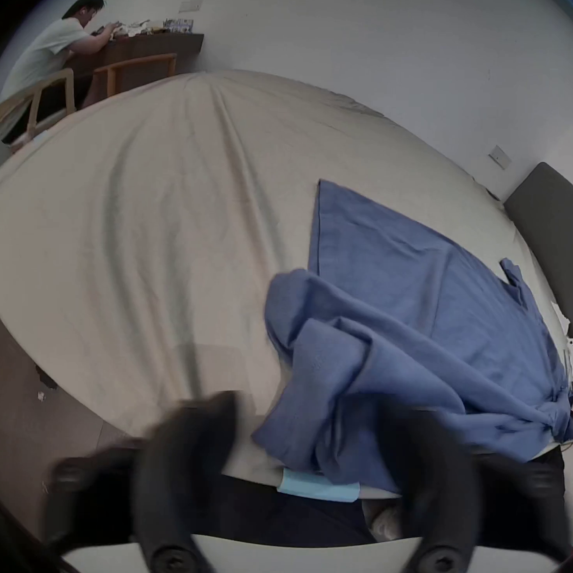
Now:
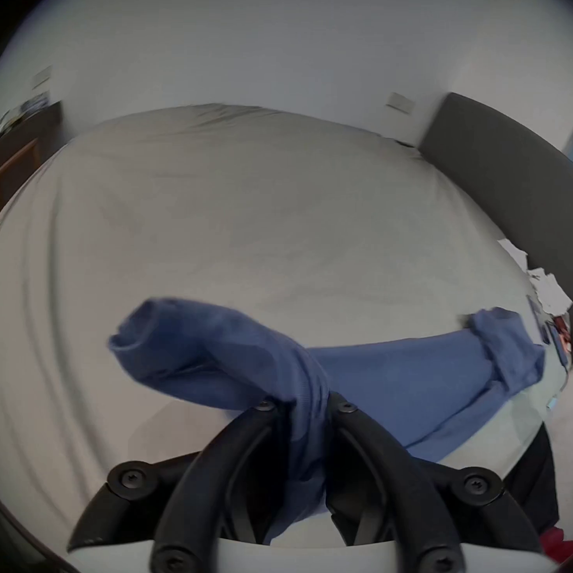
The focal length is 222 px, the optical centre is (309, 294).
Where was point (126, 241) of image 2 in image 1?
[310, 148]
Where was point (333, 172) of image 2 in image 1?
[446, 187]
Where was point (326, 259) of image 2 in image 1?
[448, 231]
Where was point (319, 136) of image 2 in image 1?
[433, 158]
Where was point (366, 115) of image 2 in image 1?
[468, 158]
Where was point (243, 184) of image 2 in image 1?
[390, 162]
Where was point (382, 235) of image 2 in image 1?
[477, 239]
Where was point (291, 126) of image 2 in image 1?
[411, 141]
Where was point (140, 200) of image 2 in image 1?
[314, 132]
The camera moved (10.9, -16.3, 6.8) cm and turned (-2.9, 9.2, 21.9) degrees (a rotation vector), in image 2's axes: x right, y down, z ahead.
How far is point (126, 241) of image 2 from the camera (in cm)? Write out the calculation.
Match in image 1: (310, 148)
Lens distortion: too large to triangulate
Depth by eye: about 23.2 cm
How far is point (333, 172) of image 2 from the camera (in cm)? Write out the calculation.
Match in image 1: (446, 187)
Lens distortion: too large to triangulate
Depth by eye: about 49.2 cm
